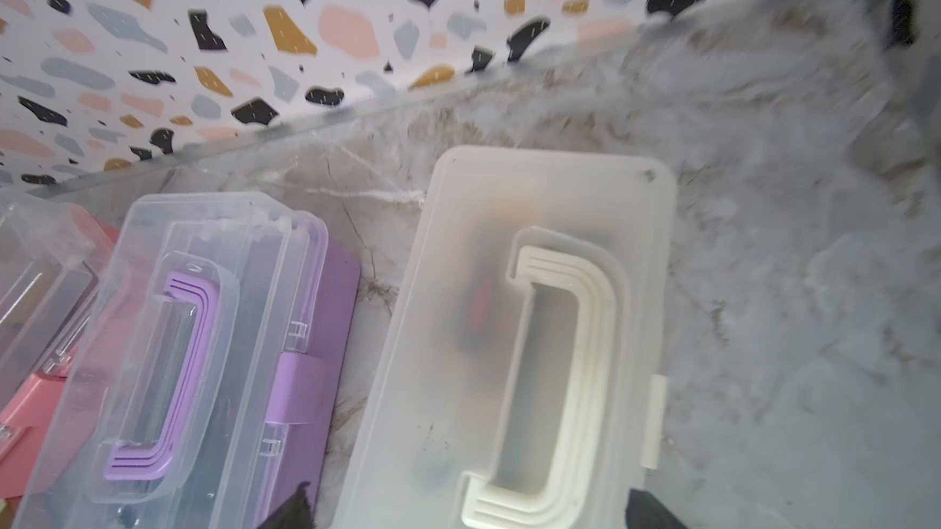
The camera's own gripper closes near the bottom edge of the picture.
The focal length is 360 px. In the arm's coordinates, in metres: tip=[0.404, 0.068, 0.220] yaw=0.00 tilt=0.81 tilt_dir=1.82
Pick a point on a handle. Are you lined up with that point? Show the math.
Handle: at (136, 462)
Going straight down, the gripper lands at: (538, 462)
Error right in the image ≈ -0.236 m
Error up in the image ≈ 0.001 m
Image right, in the arm's axes = (cos(yaw), sin(yaw)) = (cos(0.00), sin(0.00)) = (1.000, 0.000)
Image up, in the arm's axes = (-sin(yaw), cos(yaw)) = (0.000, 1.000)
Move = error right × image right + error up × image up = -0.236 × (1.000, 0.000) + 0.001 × (0.000, 1.000) = (-0.236, 0.001) m
Goal = tip + move = (0.404, 0.068) + (-0.236, 0.001) = (0.168, 0.069) m
Distance to move = √((-0.236)² + 0.001²) = 0.236 m
Lined up (within 0.02 m)? 0.236 ≥ 0.02, so no
